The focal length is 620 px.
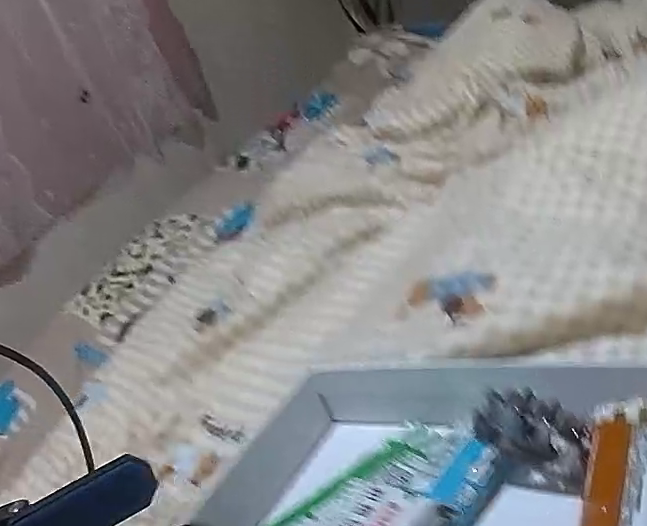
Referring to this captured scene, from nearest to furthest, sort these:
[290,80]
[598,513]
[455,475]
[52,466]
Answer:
[598,513] → [455,475] → [52,466] → [290,80]

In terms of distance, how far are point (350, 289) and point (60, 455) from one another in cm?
31.8

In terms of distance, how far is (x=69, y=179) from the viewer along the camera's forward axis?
4.936ft

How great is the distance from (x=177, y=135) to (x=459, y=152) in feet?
4.080

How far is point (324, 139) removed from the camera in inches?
32.54

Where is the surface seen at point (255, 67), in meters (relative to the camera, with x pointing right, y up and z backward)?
(-0.243, 0.627, -1.912)

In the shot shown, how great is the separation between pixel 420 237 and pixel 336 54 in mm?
1800

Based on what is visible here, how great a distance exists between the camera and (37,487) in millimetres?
506

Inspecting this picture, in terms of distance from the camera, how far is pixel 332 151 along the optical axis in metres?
0.782

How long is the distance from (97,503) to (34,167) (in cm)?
146.2

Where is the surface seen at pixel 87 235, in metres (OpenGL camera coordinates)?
(-0.625, 0.103, -1.554)

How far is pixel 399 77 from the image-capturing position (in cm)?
142.1

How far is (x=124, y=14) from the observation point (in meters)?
1.551

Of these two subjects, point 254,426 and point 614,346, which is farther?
point 254,426

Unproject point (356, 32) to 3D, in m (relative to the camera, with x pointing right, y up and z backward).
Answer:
(0.073, 0.861, -2.196)

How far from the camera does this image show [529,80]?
29.87 inches

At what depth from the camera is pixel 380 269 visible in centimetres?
49.4

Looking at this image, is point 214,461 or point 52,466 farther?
point 52,466

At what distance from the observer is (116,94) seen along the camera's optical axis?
1.569 m

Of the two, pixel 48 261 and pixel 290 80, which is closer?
pixel 48 261

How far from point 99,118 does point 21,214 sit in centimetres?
31.2

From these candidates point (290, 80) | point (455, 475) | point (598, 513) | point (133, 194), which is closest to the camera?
point (598, 513)

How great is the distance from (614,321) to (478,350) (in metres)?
0.076
